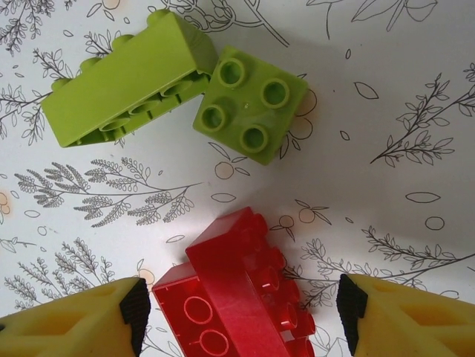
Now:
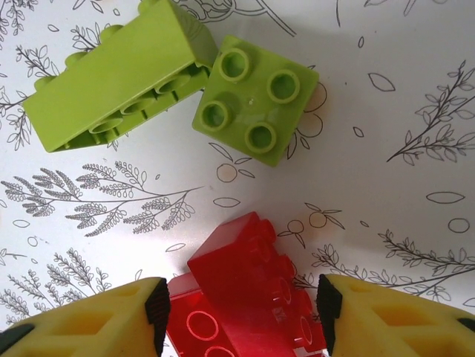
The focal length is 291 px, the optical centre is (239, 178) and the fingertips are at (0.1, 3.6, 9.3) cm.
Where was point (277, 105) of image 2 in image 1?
[269, 110]
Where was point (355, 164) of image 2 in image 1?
[341, 165]
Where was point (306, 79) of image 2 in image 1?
[296, 88]
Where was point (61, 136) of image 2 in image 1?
[74, 133]
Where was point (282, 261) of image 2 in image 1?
[273, 252]
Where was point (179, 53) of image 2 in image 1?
[182, 61]
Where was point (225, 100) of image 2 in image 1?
[223, 104]
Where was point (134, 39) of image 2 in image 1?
[142, 48]
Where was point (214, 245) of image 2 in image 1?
[209, 236]
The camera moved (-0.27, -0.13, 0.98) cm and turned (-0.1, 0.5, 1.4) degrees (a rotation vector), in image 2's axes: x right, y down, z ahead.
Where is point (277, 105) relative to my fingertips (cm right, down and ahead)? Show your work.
Same point in image 1: (269, 110)
Lens distortion: small
Without the rotation = (269, 110) rotated by (0.1, -0.5, -1.4) degrees = (265, 109)
Parallax in x = 265 - 277 = -12 px
Pixels from centre = 265 - 239 = 26 px
Depth = (focal length · move right - pixels from centre · move ahead) / parallax = (291 · (-0.27) - 26 · 0.98) / (-12) = (-78.57 - 25.48) / (-12) = -104.05 / (-12) = 8.7 cm
Right of the camera = (x - centre x) · depth / focal length = (277 - 239) · 8.7 / 291 = 1.1 cm
Down from the camera = (y - centre y) · depth / focal length = (105 - 178) · 8.7 / 291 = -2.2 cm
Offset = (right, down, depth) - fingertips = (1.1, -2.2, 8.7) - (0.1, 3.6, 9.3) = (1.0, -5.8, -0.6) cm
Is that point where the fingertips would close? no
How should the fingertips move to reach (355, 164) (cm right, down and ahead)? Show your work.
Same point in image 1: (341, 165)
Lens distortion: small
Without the rotation = (341, 165) rotated by (0.1, -0.5, -1.4) degrees = (338, 162)
Parallax in x = 338 - 355 = -17 px
Pixels from centre = 338 - 239 = 99 px
Depth = (focal length · move right - pixels from centre · move ahead) / parallax = (291 · (-0.27) - 99 · 0.98) / (-17) = (-78.57 - 97.02) / (-17) = -175.59 / (-17) = 10.3 cm
Right of the camera = (x - centre x) · depth / focal length = (355 - 239) · 10.3 / 291 = 4.1 cm
Down from the camera = (y - centre y) · depth / focal length = (164 - 178) · 10.3 / 291 = -0.5 cm
Offset = (right, down, depth) - fingertips = (4.1, -0.5, 10.3) - (0.1, 3.6, 9.3) = (4.0, -4.1, 1.0) cm
Is that point where the fingertips would close? no
